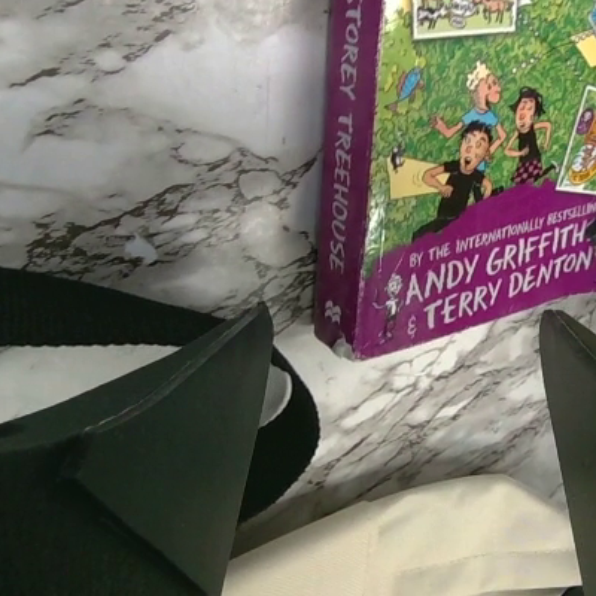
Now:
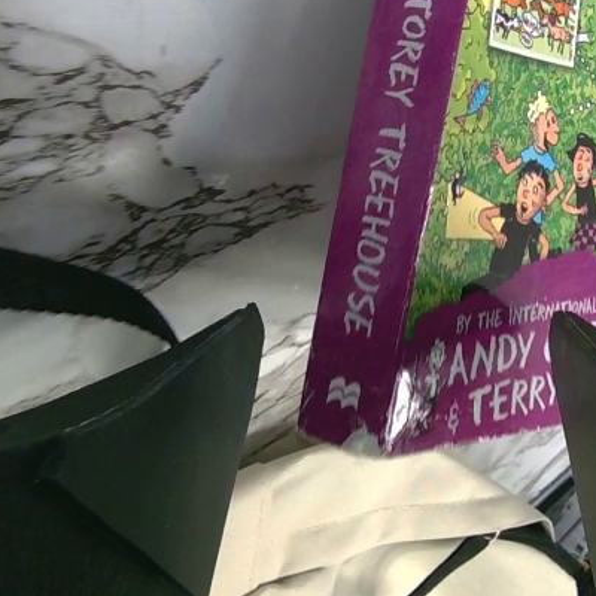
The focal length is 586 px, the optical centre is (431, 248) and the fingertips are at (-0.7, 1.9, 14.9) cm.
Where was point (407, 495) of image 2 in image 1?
[504, 541]
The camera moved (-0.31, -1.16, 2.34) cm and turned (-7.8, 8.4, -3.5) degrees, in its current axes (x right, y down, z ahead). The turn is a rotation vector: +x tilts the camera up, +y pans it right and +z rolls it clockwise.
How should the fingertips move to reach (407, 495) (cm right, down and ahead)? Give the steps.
In image 1: (504, 541)
Lens distortion: small
With the camera's turn undone = (504, 541) rotated by (7.8, -8.4, 3.5) degrees = (401, 447)
Parallax in y = 447 - 495 = -48 px
Pixels from centre = 447 - 248 = 199 px
Depth = (focal length · move down - pixels from centre · move ahead) / parallax = (586 · (-1.16) - 199 · 2.34) / (-48) = (-679.76 - 465.66) / (-48) = -1145.42 / (-48) = 23.9 cm
Right of the camera = (x - centre x) · depth / focal length = (407 - 431) · 23.9 / 586 = -1.0 cm
Down from the camera = (y - centre y) · depth / focal length = (495 - 248) · 23.9 / 586 = 10.1 cm
Offset = (right, down, depth) - fingertips = (-1.0, 10.1, 23.9) - (-0.7, 1.9, 14.9) = (-0.3, 8.2, 9.0) cm
Is that point where the fingertips would close? no
